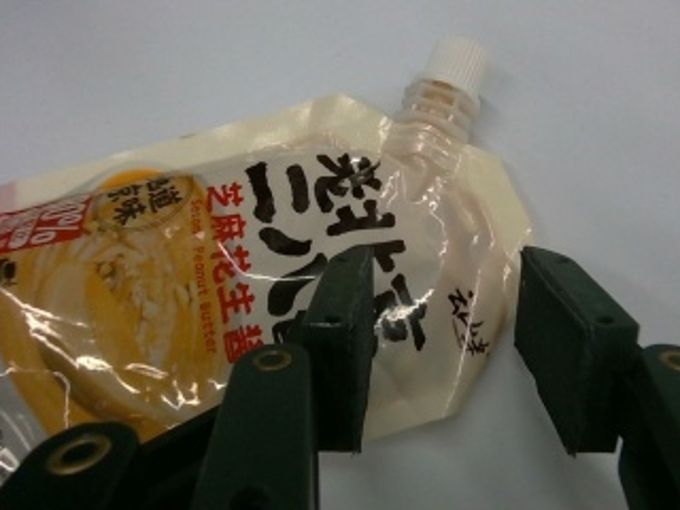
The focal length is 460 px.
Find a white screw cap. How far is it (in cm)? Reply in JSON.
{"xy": [455, 66], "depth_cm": 12.6}
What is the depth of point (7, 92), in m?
0.155
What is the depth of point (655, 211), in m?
0.125
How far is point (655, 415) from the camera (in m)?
0.060
